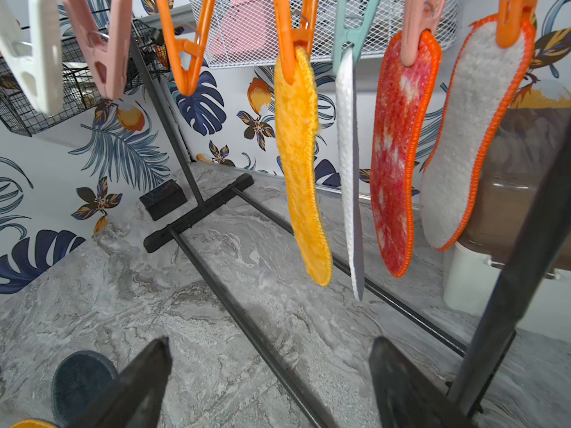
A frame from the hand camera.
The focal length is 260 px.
With the gripper as reference, the pink clip at (106, 55) sits to the left.
Along the gripper's pointing direction, the pink clip at (106, 55) lies ahead of the fingertips by 0.09 m.
The vertical component of the pink clip at (106, 55)'s offset from the gripper axis, in the wrist image, is 0.09 m up.
